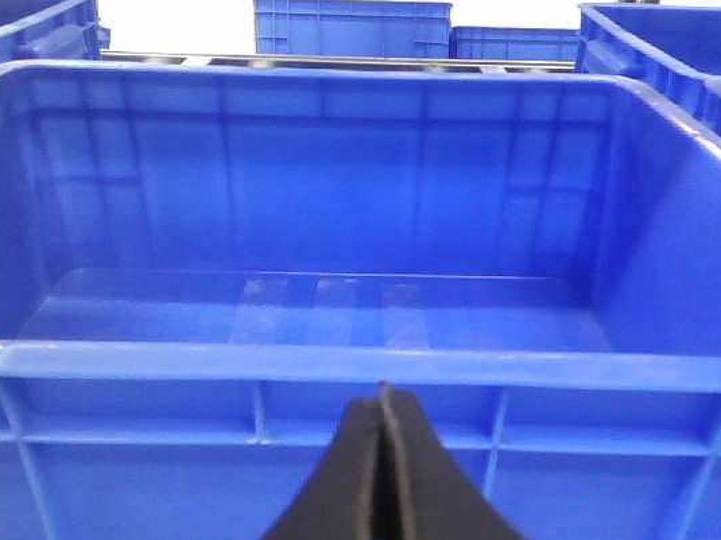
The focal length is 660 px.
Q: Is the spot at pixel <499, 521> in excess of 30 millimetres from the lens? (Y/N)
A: Y
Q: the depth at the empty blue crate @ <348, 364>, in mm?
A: 174
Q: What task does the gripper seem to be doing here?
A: Reaching toward a bin, perhaps for picking or placing
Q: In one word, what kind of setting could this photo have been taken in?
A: Warehouse
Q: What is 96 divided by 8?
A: It's 12
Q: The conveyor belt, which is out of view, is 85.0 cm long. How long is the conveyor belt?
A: The conveyor belt is 85.0 cm long.
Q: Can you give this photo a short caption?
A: Gripper facing an empty blue plastic bin
